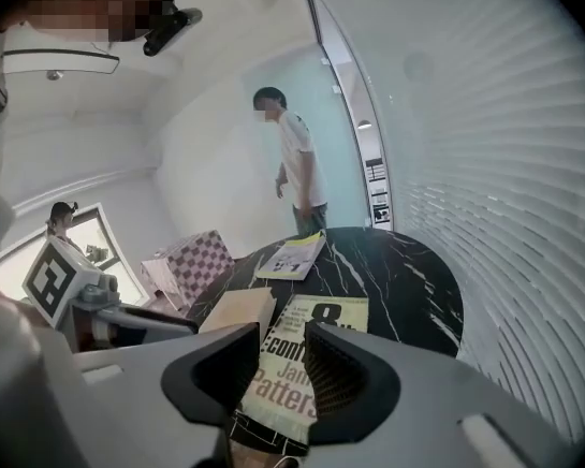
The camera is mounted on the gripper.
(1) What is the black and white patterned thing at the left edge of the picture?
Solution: A square printed marker.
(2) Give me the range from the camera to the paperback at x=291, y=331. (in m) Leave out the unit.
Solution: 0.26
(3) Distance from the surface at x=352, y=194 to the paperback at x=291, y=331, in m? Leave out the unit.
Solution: 1.72
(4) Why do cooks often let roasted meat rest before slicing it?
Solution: Resting helps the meat keep more of its juices when it is cut.
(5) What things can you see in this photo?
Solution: There are books on a dark marbled table, a black-tipped gripper, people, a checkered cloth, a window and white blinds.
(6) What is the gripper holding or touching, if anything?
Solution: Nothing clearly; its jaws are open over a book.
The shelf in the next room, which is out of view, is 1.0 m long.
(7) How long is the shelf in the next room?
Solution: The shelf in the next room is 1.0 m long.
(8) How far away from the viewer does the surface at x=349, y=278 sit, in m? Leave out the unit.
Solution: 0.40
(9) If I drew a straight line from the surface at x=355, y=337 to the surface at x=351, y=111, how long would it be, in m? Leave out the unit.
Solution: 1.94
